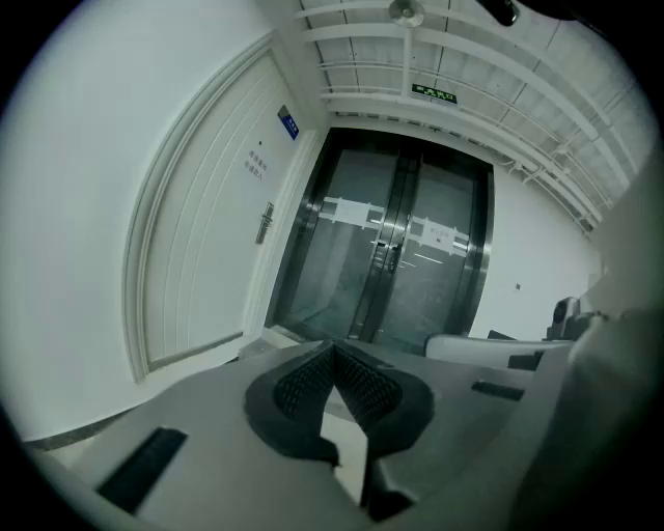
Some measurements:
please estimate depth for pixel (287, 291)
Use a full sentence.
Answer:
Pixel (287, 291) has a depth from the camera of 1.58m.
please estimate depth for pixel (282, 198)
Use a full sentence.
Answer:
Pixel (282, 198) has a depth from the camera of 1.25m.
please estimate depth for pixel (474, 273)
Use a full sentence.
Answer:
Pixel (474, 273) has a depth from the camera of 1.20m.
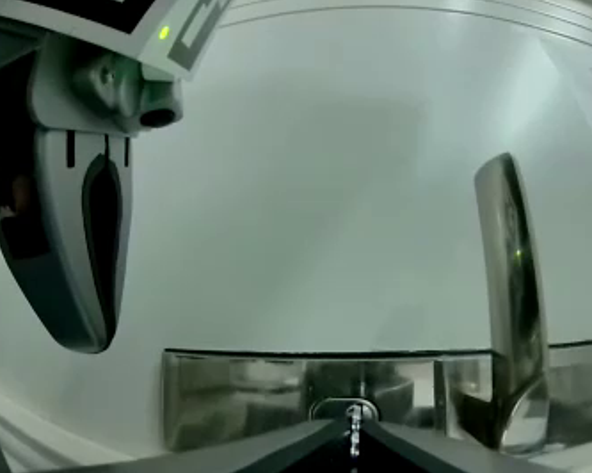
please estimate depth for pixel (495, 56)
Use a full sentence.
Answer:
Pixel (495, 56) has a depth from the camera of 0.23m.
please estimate depth for pixel (226, 425)
Use a full sentence.
Answer:
Pixel (226, 425) has a depth from the camera of 0.14m.
please estimate depth for pixel (427, 224)
Use a full sentence.
Answer:
Pixel (427, 224) has a depth from the camera of 0.17m.
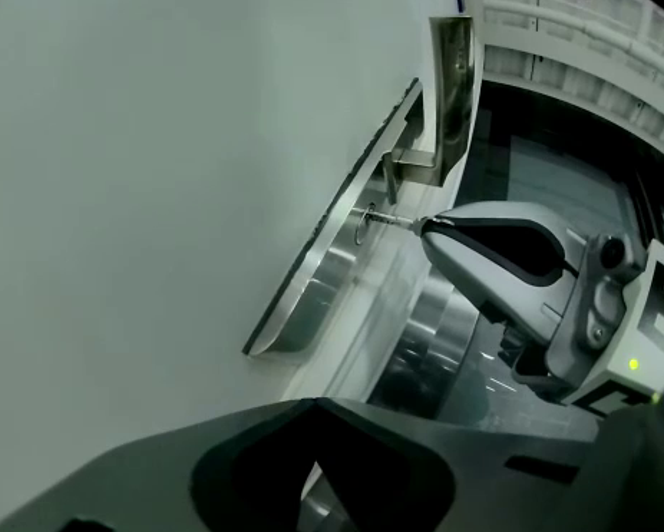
please estimate depth for pixel (380, 363)
Use a full sentence.
Answer:
Pixel (380, 363) has a depth from the camera of 0.25m.
please estimate depth for pixel (221, 182)
Use a full sentence.
Answer:
Pixel (221, 182) has a depth from the camera of 0.08m.
please estimate depth for pixel (245, 126)
Use a full sentence.
Answer:
Pixel (245, 126) has a depth from the camera of 0.08m.
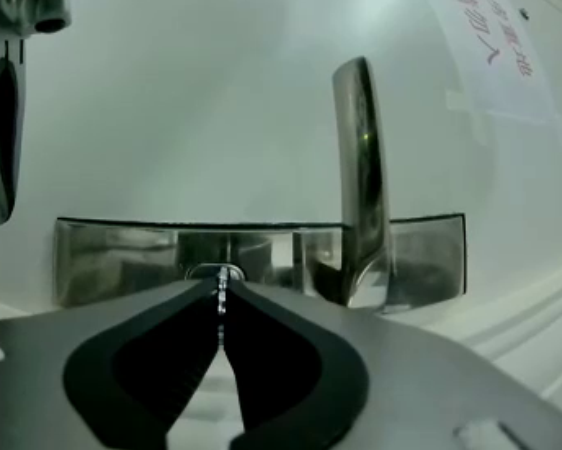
please estimate depth for pixel (160, 99)
Use a full sentence.
Answer:
Pixel (160, 99) has a depth from the camera of 0.16m.
please estimate depth for pixel (77, 76)
Use a full sentence.
Answer:
Pixel (77, 76) has a depth from the camera of 0.14m.
please estimate depth for pixel (410, 318)
Use a full sentence.
Answer:
Pixel (410, 318) has a depth from the camera of 0.19m.
